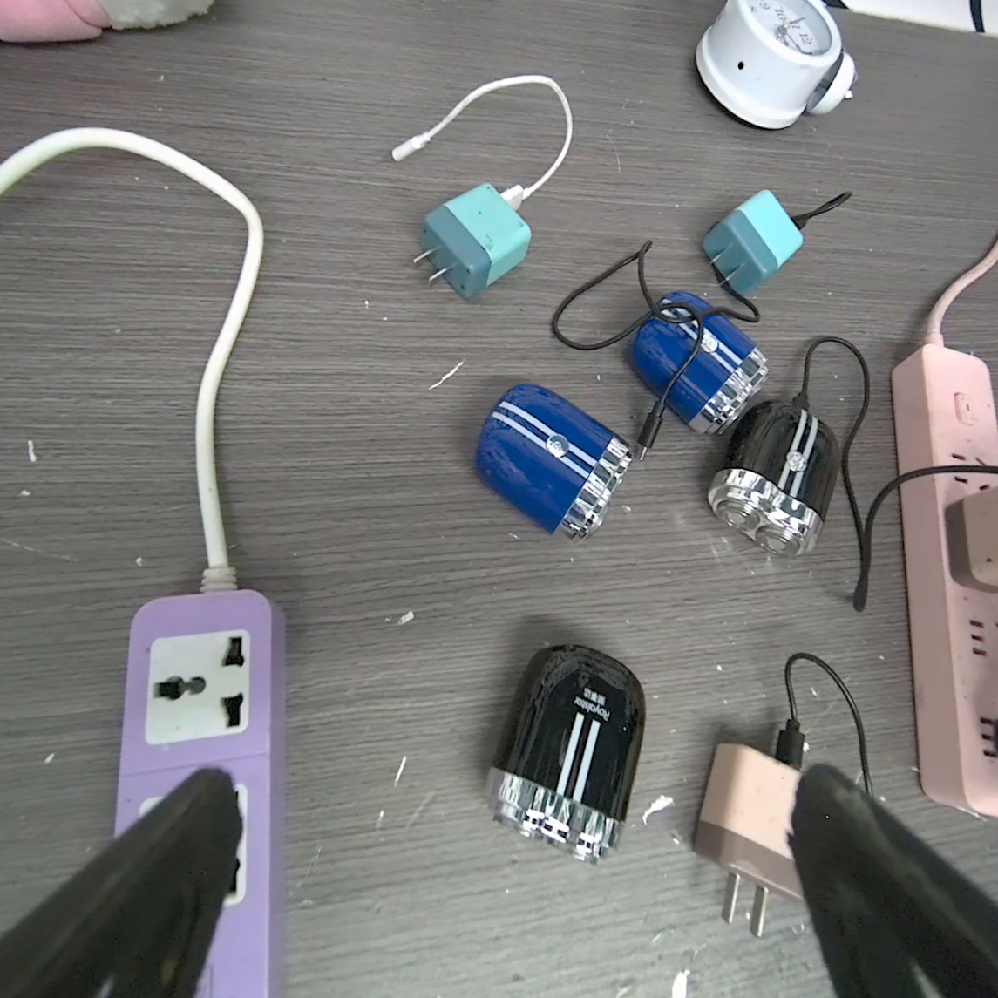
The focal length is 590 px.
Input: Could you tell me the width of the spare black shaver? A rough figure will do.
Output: around 54 mm
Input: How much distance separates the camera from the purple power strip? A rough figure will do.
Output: around 209 mm
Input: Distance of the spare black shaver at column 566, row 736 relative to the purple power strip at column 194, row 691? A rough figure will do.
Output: around 138 mm
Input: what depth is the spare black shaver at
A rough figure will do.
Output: around 226 mm
